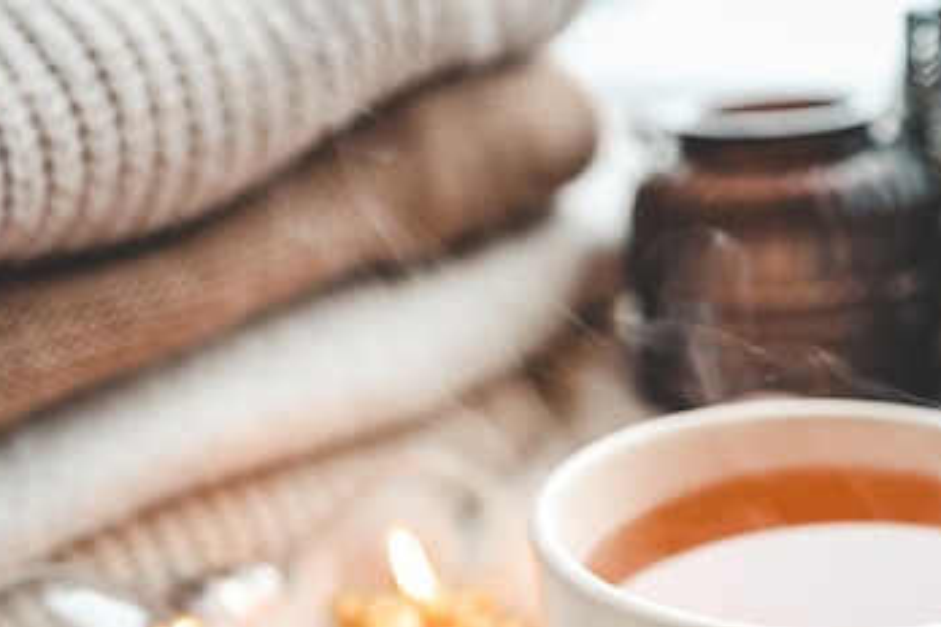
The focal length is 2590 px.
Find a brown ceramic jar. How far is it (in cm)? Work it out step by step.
Position in the image: (785, 258)
Opposite edges: (636, 358), (923, 166)
Apparent size = √((923 − 636)² + (358 − 166)²) = 345 px
True size ≈ 8.6 cm
Distance = focal length × true size ÷ apparent size = 2590 × 8.6 ÷ 345 = 64.6 cm
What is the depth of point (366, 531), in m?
0.606
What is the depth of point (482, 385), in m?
0.685
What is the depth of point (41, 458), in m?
0.558
